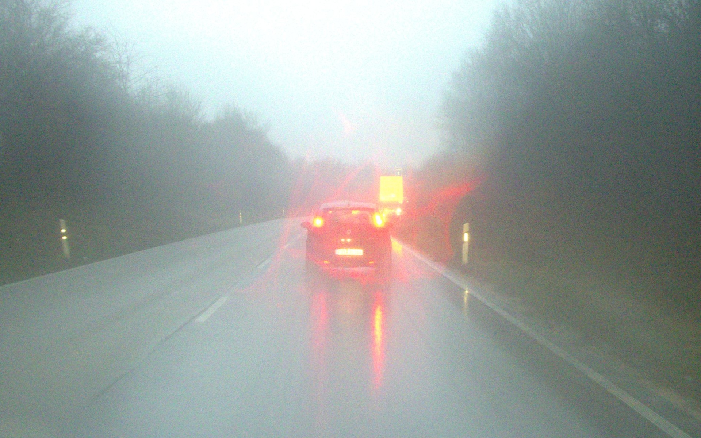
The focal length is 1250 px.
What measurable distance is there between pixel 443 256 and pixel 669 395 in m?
19.0

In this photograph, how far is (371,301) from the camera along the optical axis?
2298cm

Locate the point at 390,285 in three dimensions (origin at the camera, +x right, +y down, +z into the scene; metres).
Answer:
(0.79, 1.30, 22.95)

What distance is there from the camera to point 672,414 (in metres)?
9.36

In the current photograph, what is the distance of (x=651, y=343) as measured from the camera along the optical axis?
42.1ft

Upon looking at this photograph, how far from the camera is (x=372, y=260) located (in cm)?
2308

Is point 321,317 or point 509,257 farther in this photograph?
point 509,257

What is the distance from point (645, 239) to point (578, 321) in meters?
24.3

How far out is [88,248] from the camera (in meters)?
28.8

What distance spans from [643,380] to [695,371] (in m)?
0.47

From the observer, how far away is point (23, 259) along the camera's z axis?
30.9 metres

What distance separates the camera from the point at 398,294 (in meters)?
23.0

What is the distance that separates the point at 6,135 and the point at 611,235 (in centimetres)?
1946

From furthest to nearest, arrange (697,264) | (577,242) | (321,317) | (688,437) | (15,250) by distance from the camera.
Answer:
(577,242) → (15,250) → (697,264) → (321,317) → (688,437)

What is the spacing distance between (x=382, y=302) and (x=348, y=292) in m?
0.66

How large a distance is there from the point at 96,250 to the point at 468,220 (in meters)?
8.62

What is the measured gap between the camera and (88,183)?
51.8 m

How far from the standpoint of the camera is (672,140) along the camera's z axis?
86.2 ft

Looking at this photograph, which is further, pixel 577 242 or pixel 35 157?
pixel 35 157

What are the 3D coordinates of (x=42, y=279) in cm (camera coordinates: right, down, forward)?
(-558, 118, 2287)

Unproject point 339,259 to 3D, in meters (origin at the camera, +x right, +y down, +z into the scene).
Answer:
(-0.16, 0.83, 23.09)

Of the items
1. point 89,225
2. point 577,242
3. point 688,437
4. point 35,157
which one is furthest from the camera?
point 35,157

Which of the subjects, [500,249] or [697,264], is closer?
[697,264]
